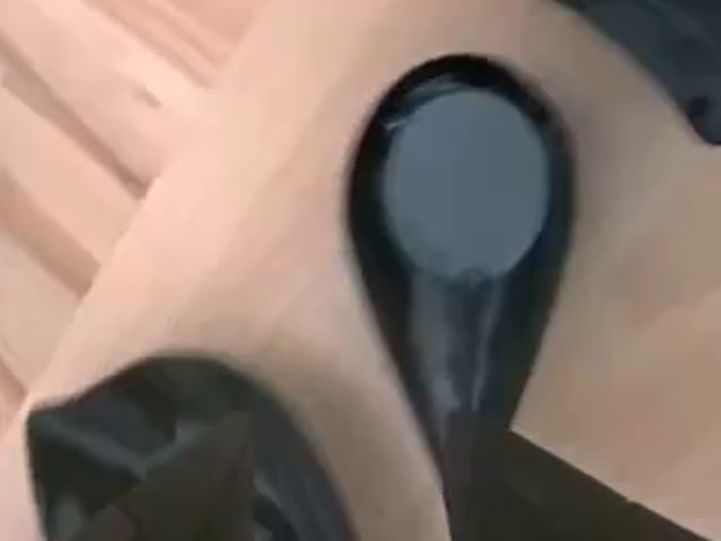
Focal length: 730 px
Q: Depth to the teardrop plate near x=463, y=200, please. A rough figure will do. Write numbers in words.
A: Sixteen centimetres
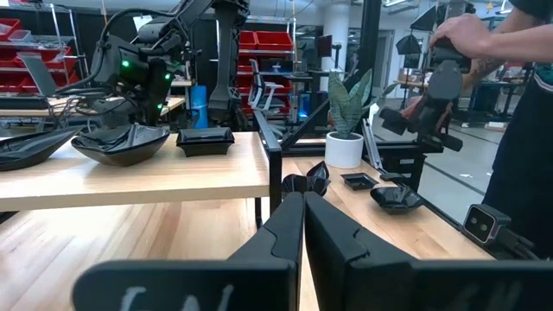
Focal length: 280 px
Q: Depth to the spot at x=285, y=62, please. A rough figure will do. Write numbers in words.
A: Three hundred fifty-five centimetres
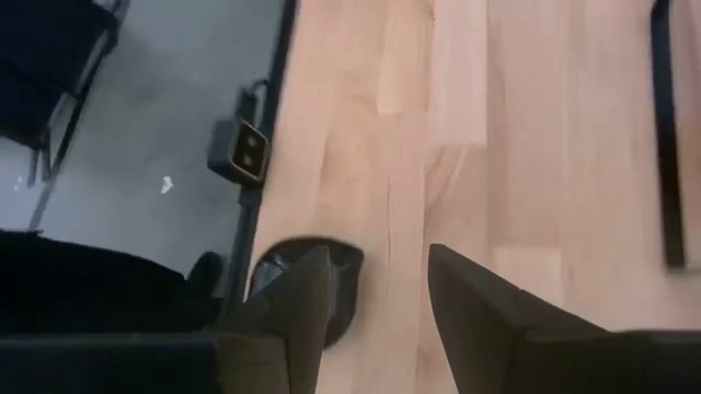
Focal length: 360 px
Q: Depth to the plate near x=344, y=287, please. A rough figure will do. Write numbers in words.
A: Twenty-five centimetres
